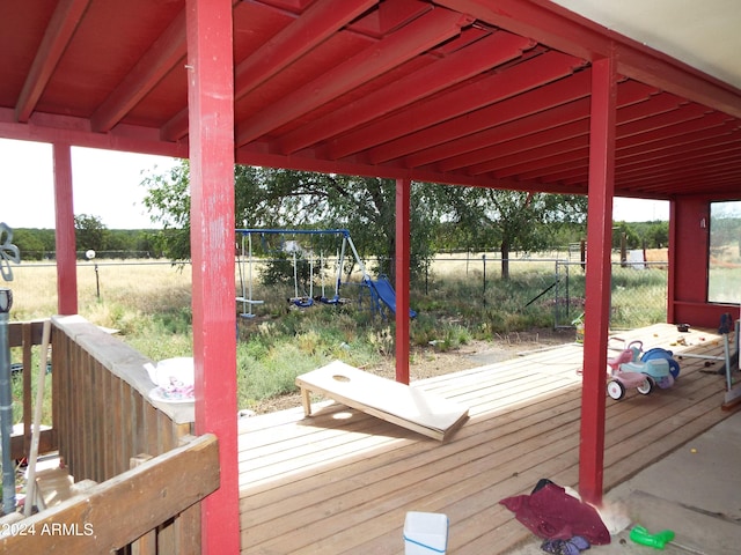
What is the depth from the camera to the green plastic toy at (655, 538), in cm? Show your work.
Edges: (629, 532), (674, 539)
Real size across the line of sight ≈ 21.9 cm
Size in the image = √((674 - 629)² + (539 - 532)²) = 46 px
Focal length ≈ 500 px
Depth = focal length · real size / size in the image = 500 · 21.9 / 46 = 238.0 cm
